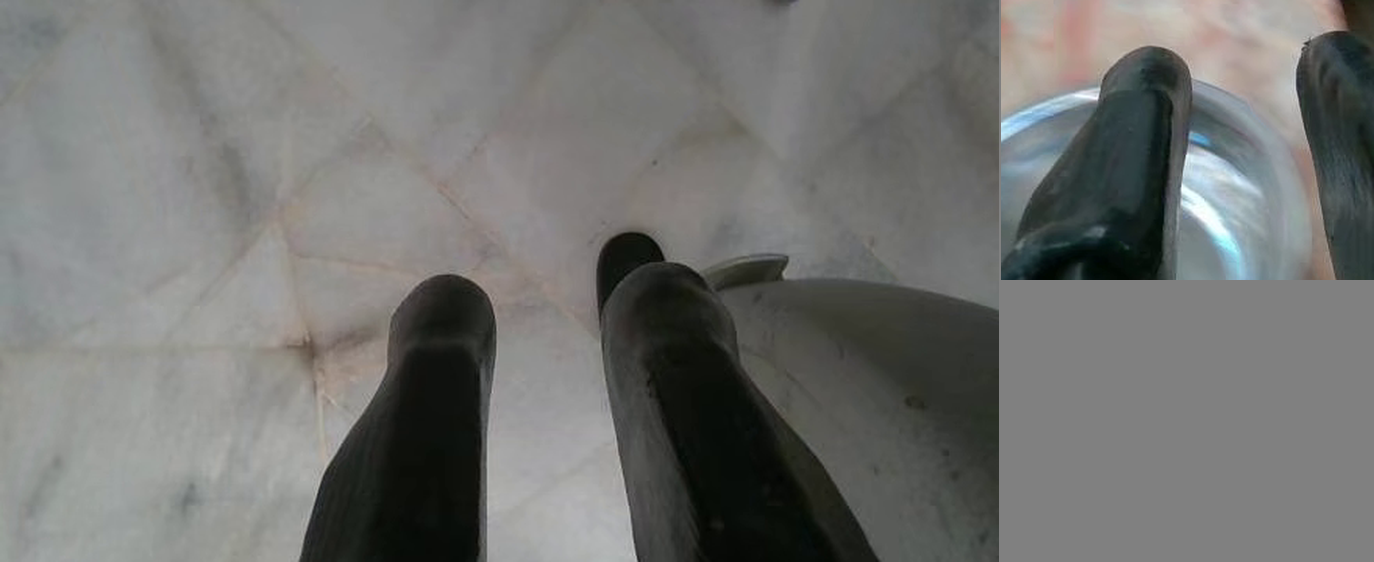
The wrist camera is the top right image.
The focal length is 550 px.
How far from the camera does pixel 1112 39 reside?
34.1cm

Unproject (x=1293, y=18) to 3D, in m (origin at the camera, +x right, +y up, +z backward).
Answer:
(0.058, 0.066, -0.289)

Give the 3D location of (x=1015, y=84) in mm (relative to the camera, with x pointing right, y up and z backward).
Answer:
(-107, 35, -346)

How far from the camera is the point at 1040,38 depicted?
0.377 metres

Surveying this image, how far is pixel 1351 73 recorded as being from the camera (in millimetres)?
77

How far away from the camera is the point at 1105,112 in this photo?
0.239 feet

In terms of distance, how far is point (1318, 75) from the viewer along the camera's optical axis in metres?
0.089

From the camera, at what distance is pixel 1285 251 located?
0.488ft

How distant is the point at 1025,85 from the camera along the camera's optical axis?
0.341 metres

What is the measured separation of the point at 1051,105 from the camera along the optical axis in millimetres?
211

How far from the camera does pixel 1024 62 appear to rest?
0.362 m

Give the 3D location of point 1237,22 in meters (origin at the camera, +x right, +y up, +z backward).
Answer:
(0.028, 0.067, -0.304)
